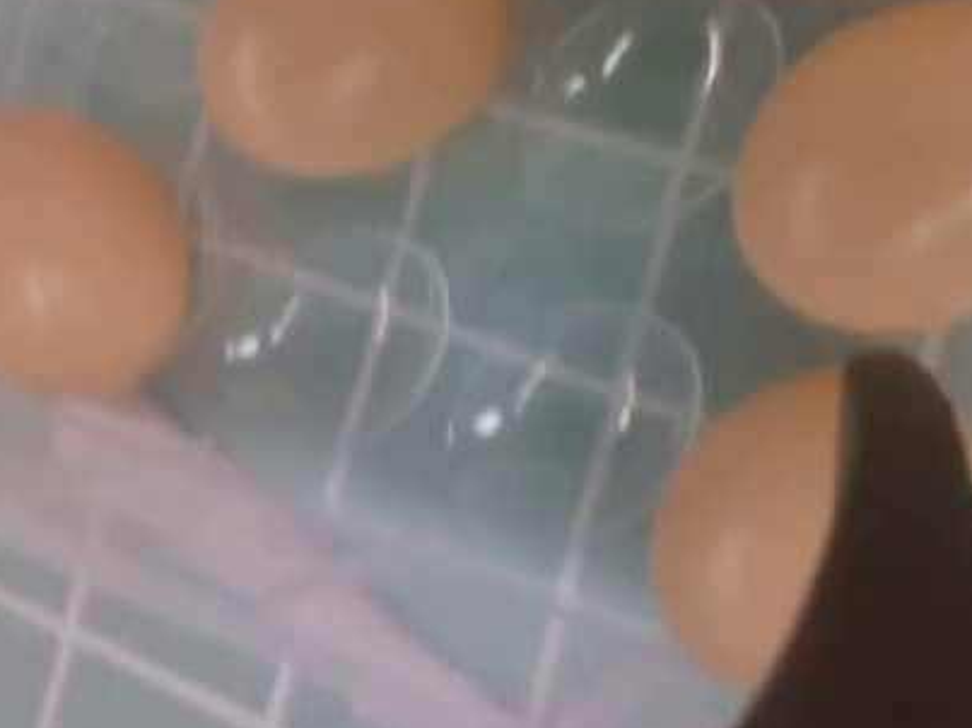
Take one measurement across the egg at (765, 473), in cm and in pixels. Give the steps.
Actual span ≈ 4.3 cm
Edges: (690, 657), (807, 374)
Span in the image = √((807 − 690)² + (657 − 374)²) = 306 px
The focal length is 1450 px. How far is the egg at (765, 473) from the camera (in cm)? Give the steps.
Distance = focal length × actual span ÷ span in the image = 1450 × 4.3 ÷ 306 = 20.4 cm
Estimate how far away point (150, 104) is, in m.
0.286
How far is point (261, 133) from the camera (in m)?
0.217
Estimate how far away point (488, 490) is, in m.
0.256
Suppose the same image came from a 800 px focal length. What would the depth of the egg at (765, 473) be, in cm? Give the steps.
Distance = focal length × actual span ÷ span in the image = 800 × 4.3 ÷ 306 = 11.2 cm
